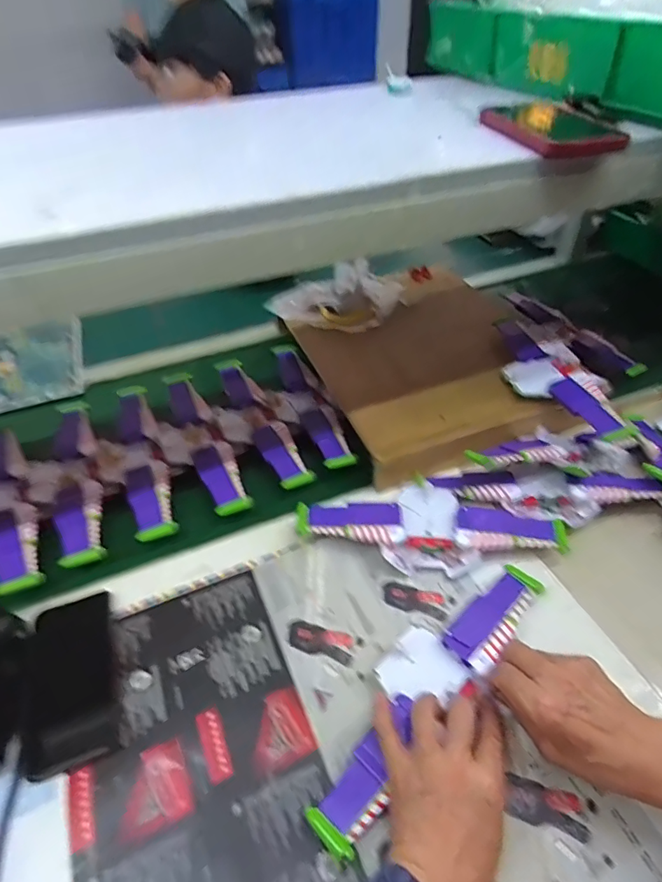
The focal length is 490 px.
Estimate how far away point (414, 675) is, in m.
0.427
